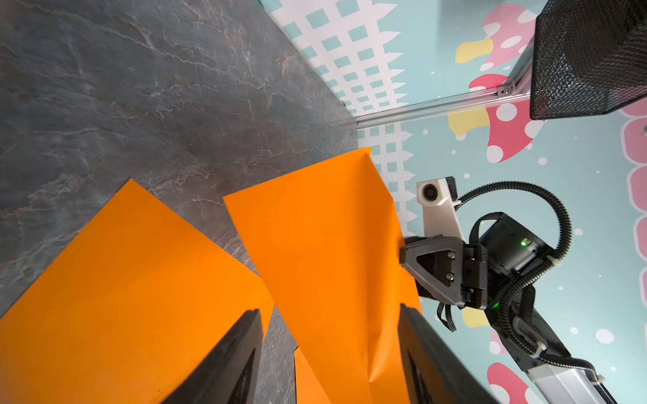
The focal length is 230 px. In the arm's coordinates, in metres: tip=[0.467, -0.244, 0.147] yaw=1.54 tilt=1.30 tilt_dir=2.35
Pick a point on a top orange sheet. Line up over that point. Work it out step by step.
Top orange sheet: pixel (129, 309)
Going straight down, the gripper lands at: (136, 307)
Offset right in the image ≈ -0.004 m
Offset up in the image ≈ 0.000 m
Image right, in the arm's axes = (cos(yaw), sin(yaw)) = (cos(1.54), sin(1.54)) = (0.031, 1.000)
Image up, in the arm's axes = (-sin(yaw), cos(yaw)) = (-1.000, 0.031)
Move = offset right · image right + offset up · image up = -0.004 · (0.031, 1.000) + 0.000 · (-1.000, 0.031) = (0.000, -0.004) m
Target = tip + move = (0.467, -0.244) + (0.000, -0.004) = (0.467, -0.248) m
Length of the move = √(0.000² + (-0.004)²) = 0.004 m
Lined up already (within 0.02 m)? 0.004 < 0.02, so yes
